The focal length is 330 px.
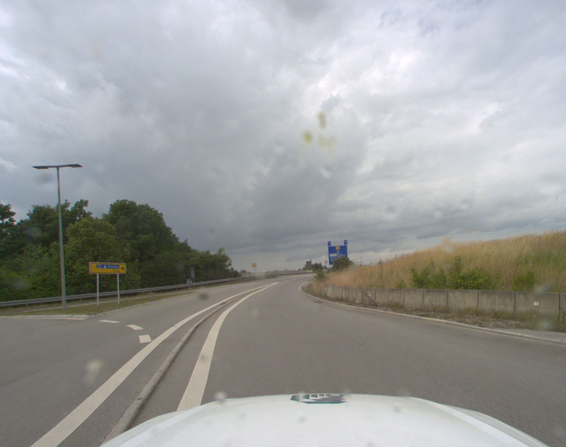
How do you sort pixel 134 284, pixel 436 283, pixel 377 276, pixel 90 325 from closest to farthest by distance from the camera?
pixel 436 283
pixel 90 325
pixel 377 276
pixel 134 284

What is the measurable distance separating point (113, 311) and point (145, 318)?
404cm

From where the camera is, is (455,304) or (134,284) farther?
(134,284)

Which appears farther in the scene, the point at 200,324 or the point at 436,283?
the point at 436,283

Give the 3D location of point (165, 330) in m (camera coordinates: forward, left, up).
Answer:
(9.91, 3.45, -3.15)

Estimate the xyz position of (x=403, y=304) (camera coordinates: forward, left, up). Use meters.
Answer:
(11.89, -4.53, -3.00)

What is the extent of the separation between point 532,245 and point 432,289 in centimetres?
683

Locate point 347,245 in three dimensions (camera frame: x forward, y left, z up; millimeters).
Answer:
(60498, -11980, -4202)

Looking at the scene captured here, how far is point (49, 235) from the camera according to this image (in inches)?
1724

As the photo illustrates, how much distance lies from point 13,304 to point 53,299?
2611 millimetres

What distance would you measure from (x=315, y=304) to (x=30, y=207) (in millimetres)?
44040

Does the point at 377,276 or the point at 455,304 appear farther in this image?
the point at 377,276

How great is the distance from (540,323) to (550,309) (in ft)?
4.07

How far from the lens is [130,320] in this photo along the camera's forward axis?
44.4 ft

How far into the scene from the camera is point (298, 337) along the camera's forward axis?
7.49 metres

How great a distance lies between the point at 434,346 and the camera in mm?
5875

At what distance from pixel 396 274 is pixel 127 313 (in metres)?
13.9

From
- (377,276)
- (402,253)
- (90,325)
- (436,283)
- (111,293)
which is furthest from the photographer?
(111,293)

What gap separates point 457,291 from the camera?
32.6 feet

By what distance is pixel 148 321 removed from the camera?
1267 cm

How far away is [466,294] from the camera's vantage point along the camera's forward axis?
9276mm

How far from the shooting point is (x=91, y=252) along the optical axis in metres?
34.9

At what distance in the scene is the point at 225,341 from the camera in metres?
7.50
